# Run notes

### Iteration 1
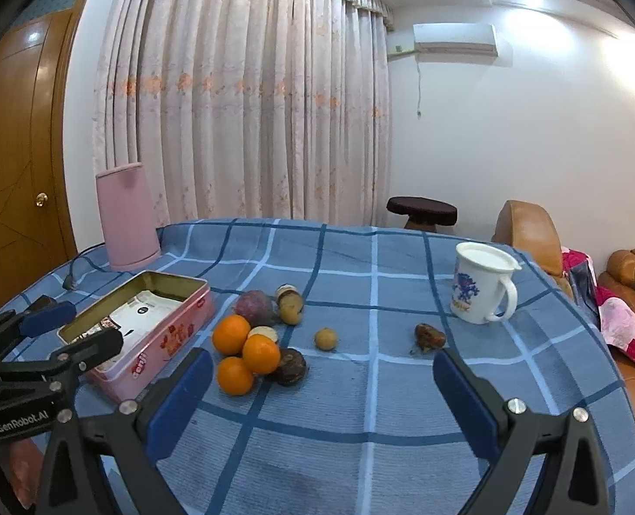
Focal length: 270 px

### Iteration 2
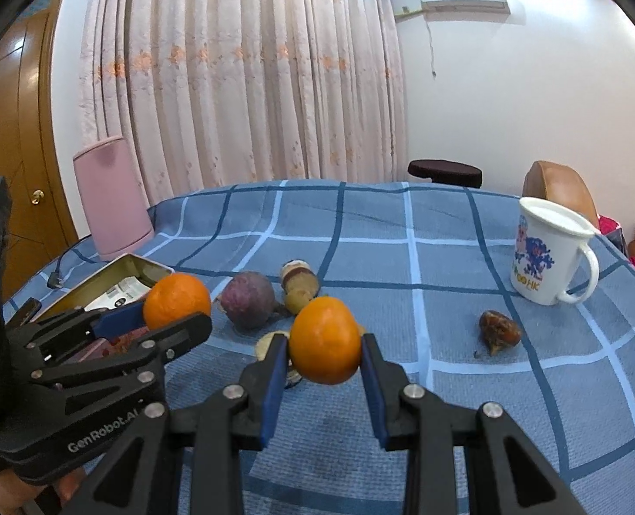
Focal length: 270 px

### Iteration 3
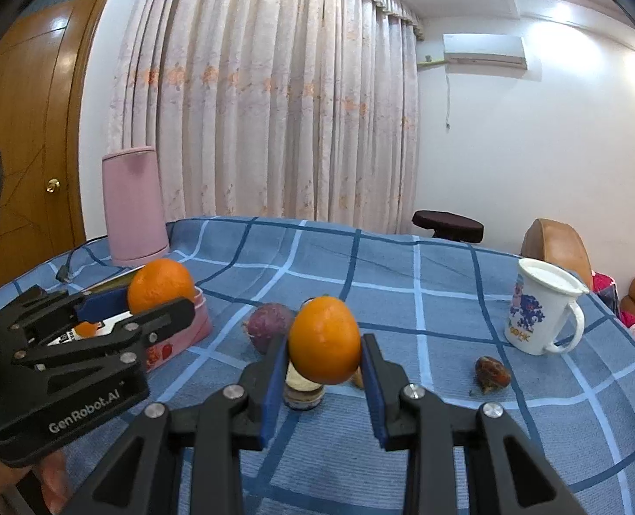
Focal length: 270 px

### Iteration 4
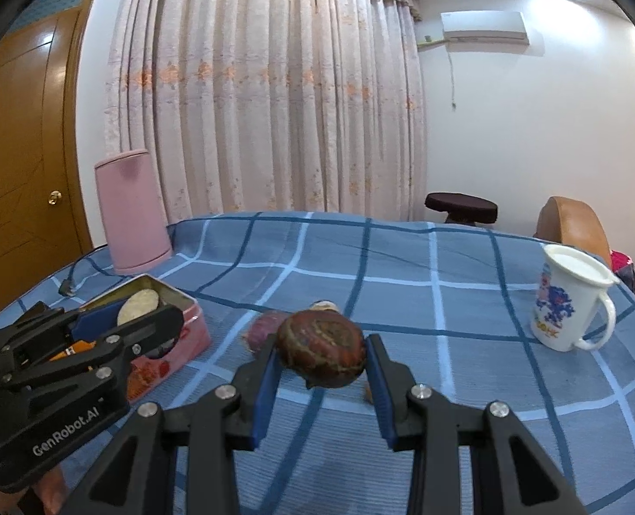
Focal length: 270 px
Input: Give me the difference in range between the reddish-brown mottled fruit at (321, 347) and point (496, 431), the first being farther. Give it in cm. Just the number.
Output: 4.4
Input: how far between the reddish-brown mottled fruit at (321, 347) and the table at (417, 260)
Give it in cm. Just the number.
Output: 31.4
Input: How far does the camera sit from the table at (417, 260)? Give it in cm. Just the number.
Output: 37.2
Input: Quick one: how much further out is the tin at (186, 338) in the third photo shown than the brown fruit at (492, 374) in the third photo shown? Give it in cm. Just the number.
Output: 5.9
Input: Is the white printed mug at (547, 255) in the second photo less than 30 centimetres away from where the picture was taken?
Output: Yes
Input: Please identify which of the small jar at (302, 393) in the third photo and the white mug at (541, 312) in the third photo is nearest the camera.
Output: small jar
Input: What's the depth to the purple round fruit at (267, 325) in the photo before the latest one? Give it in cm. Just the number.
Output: 22.7
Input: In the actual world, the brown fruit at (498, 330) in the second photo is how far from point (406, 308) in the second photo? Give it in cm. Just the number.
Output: 9.0
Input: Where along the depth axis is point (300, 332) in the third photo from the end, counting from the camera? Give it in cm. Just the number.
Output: 10.9
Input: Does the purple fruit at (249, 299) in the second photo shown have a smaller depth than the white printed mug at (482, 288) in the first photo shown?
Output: Yes
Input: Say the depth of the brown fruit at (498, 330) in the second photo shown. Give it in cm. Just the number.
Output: 16.3
